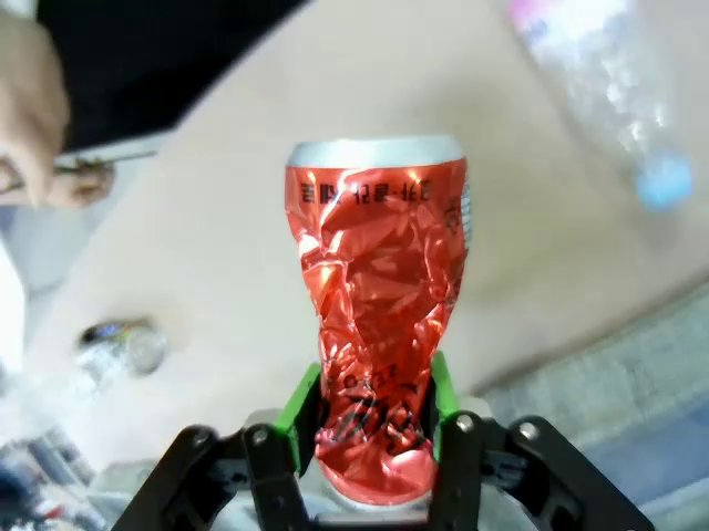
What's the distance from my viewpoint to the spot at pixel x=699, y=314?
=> ~0.171 m
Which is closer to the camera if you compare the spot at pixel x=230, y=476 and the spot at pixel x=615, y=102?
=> the spot at pixel x=230, y=476
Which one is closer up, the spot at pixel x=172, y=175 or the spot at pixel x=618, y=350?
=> the spot at pixel x=618, y=350
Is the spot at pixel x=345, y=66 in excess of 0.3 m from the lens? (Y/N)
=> N
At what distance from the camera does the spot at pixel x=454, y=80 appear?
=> ~0.203 m
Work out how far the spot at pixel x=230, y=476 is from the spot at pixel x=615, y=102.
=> ~0.241 m
